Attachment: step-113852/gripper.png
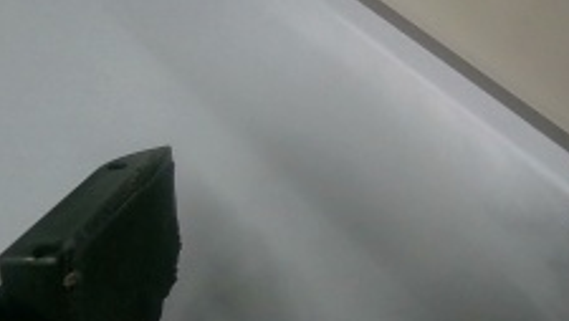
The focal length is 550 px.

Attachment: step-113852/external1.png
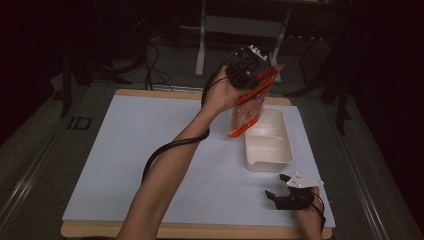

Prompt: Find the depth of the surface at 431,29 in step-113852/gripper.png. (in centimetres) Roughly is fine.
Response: Estimated at 14 centimeters.

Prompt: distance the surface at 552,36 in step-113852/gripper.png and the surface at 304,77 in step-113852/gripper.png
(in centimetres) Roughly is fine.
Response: Approximately 6 centimeters.

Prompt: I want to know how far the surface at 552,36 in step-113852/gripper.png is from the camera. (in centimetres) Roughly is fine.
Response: Roughly 11 centimeters.

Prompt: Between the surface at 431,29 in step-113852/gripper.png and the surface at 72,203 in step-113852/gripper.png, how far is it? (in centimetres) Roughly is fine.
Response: Around 10 centimeters, point to point.

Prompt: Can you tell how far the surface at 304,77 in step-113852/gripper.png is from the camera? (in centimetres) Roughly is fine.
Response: The depth is 15 centimeters.

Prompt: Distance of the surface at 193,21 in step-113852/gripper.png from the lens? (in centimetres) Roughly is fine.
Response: About 16 centimeters from the camera.

